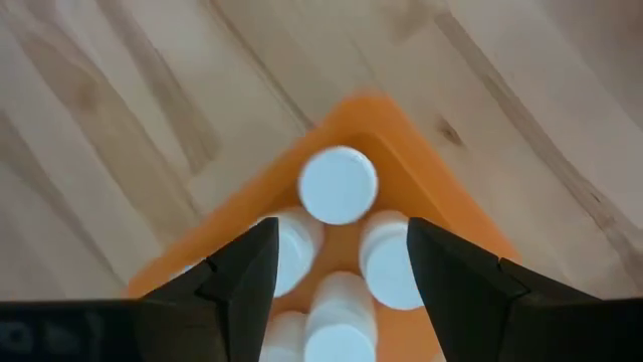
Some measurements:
Can you see whether the point at (235, 315) or the point at (521, 158) is farther from the camera?
Answer: the point at (521, 158)
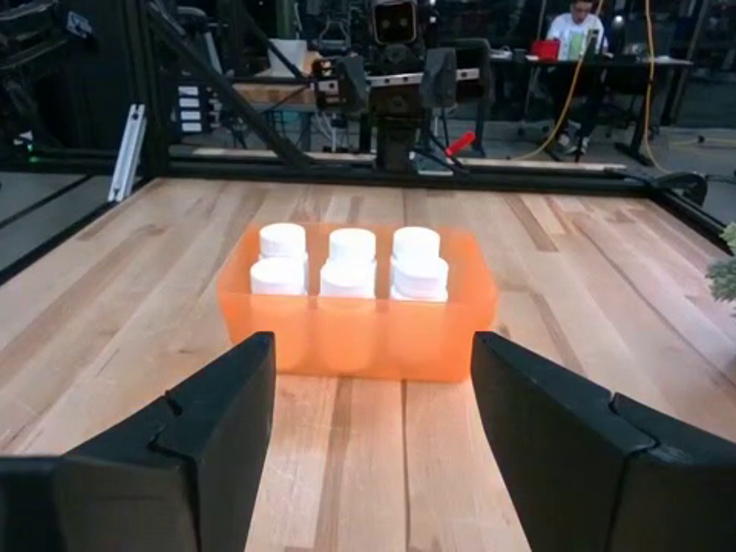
Can you see whether the point at (666, 253) or the point at (368, 439) is farther from the camera?
Answer: the point at (666, 253)
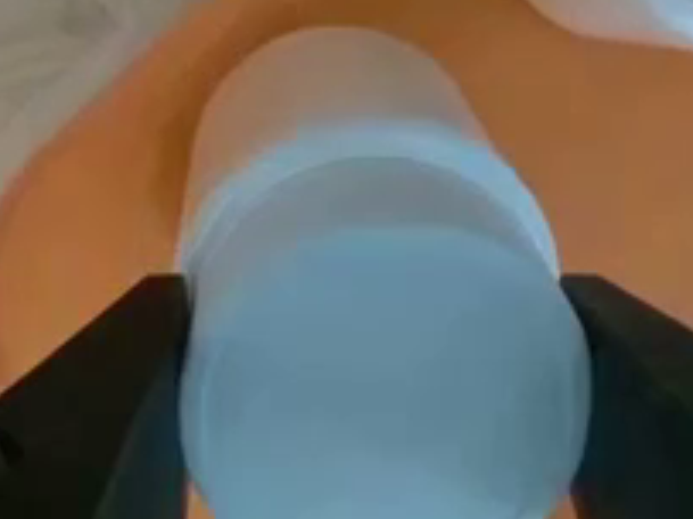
Can you see whether the point at (418, 500) or the point at (93, 459) is farther from the camera?
Answer: the point at (418, 500)
